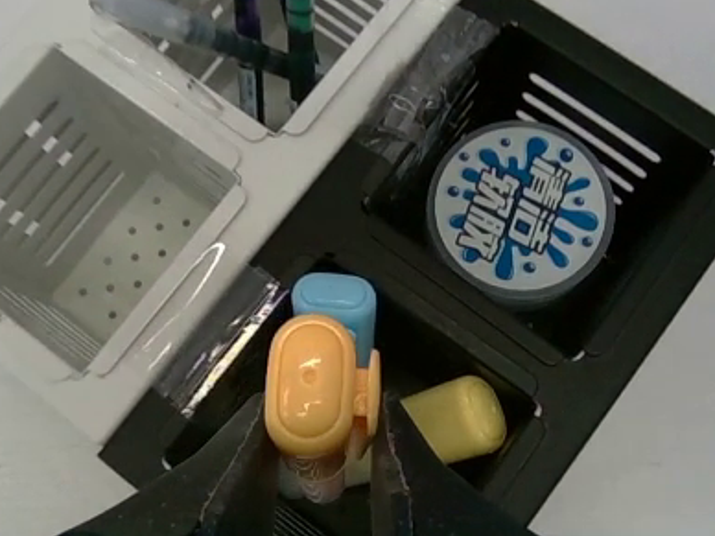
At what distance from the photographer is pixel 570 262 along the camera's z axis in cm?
24.4

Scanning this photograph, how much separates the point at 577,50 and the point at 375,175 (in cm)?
7.4

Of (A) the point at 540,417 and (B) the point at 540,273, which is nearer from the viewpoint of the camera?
(A) the point at 540,417

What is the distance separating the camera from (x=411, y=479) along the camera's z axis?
0.315 feet

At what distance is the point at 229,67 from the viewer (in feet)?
0.960

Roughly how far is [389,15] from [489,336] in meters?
0.104

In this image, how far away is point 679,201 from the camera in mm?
218

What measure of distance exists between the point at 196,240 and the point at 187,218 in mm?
118

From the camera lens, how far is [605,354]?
7.88 inches

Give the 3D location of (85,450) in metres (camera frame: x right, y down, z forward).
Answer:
(-0.126, 0.084, 0.326)

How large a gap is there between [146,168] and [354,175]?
14.0 centimetres

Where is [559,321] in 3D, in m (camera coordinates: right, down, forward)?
(0.069, 0.019, 0.248)

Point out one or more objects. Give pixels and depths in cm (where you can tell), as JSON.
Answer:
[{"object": "blue-capped marker", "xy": [334, 301]}, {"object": "pale orange marker", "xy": [316, 378], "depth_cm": 12.8}, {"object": "round blue-and-white tape roll", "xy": [518, 212], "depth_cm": 24.9}, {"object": "yellow marker", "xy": [452, 419], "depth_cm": 20.4}]

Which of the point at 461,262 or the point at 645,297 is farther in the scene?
the point at 461,262

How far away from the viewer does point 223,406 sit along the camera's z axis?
0.212 m

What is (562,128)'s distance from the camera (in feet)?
0.843

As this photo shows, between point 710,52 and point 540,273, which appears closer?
point 540,273

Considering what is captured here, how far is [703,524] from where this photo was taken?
0.309 metres
